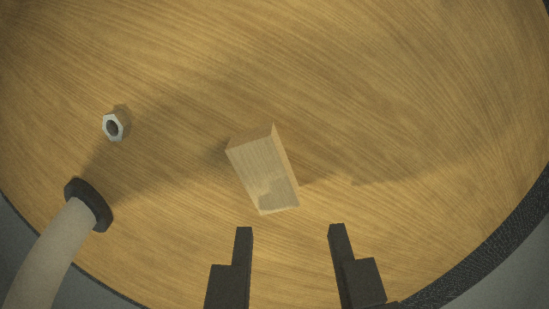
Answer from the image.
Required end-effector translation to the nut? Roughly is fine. 163 millimetres left, 65 millimetres up and 52 millimetres forward in the hand's frame.
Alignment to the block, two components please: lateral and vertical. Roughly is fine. Move the gripper 19 millimetres left and 38 millimetres up.
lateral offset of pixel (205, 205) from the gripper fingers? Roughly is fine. Close to 81 millimetres left.
